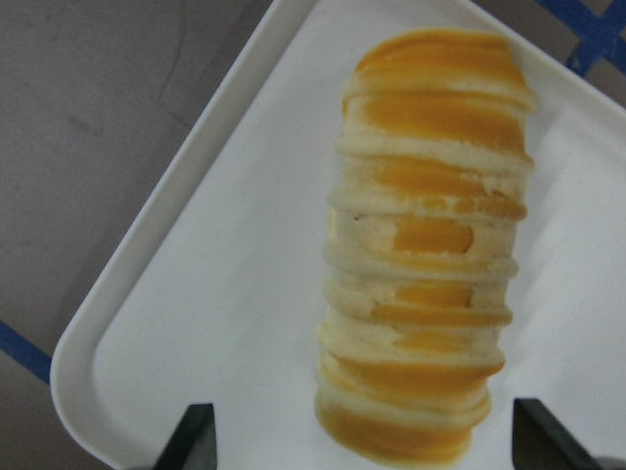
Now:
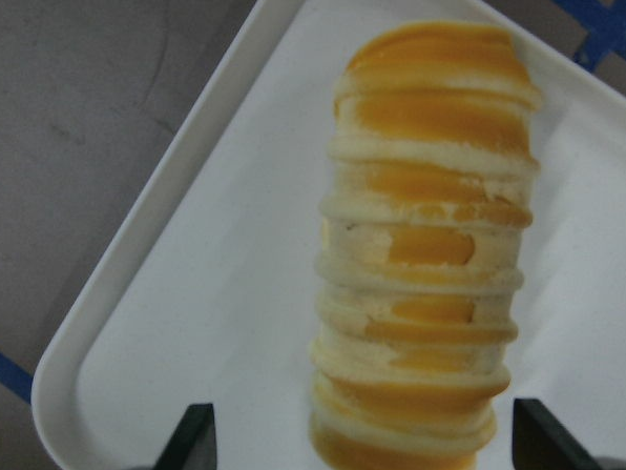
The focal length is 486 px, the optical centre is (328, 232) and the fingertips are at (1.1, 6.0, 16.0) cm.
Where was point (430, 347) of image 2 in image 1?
[431, 329]
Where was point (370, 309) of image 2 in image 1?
[375, 294]
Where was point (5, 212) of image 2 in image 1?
[25, 200]
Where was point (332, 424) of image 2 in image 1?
[338, 400]
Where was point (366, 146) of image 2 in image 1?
[373, 143]
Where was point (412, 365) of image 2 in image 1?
[414, 346]
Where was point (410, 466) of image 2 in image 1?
[411, 440]
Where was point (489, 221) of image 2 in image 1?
[487, 213]
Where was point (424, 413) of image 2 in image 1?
[425, 391]
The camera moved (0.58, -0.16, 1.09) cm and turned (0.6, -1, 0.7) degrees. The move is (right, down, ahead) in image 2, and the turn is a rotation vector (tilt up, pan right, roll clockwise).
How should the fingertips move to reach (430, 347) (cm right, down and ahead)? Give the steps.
In image 1: (431, 329)
Lens distortion: small
Corrected for the turn = (431, 329) rotated by (-0.6, 1, -0.7) degrees = (441, 333)
Disparity in y = 333 − 347 = -14 px
Pixels from centre = 333 − 232 = 101 px
Depth = (focal length × move down − pixels from centre × move ahead) ÷ disparity = (486 × (-0.16) − 101 × 1.09) ÷ (-14) = (-77.76 − 110.09) ÷ (-14) = -187.85 ÷ (-14) = 13.4 cm
Right of the camera = (x − centre x) × depth ÷ focal length = (430 − 328) × 13.4 ÷ 486 = 2.8 cm
Down from the camera = (y − centre y) × depth ÷ focal length = (347 − 232) × 13.4 ÷ 486 = 3.2 cm
From the fingertips = (right, down, depth) − fingertips = (2.8, 3.2, 13.4) − (1.1, 6.0, 16.0) = (1.7, -2.8, -2.6) cm
Between the fingers? no
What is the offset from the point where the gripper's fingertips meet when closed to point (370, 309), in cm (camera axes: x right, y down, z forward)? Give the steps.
In image 1: (375, 294)
Lens distortion: small, but the point shifts too little to triangulate reliably
Estimated depth ≈ 14.4 cm
Right of the camera = (x − centre x) × depth ÷ focal length = (370 − 328) × 14.4 ÷ 486 = 1.2 cm
Down from the camera = (y − centre y) × depth ÷ focal length = (309 − 232) × 14.4 ÷ 486 = 2.3 cm
From the fingertips = (right, down, depth) − fingertips = (1.2, 2.3, 14.4) − (1.1, 6.0, 16.0) = (0.1, -3.7, -1.6) cm
Between the fingers? no
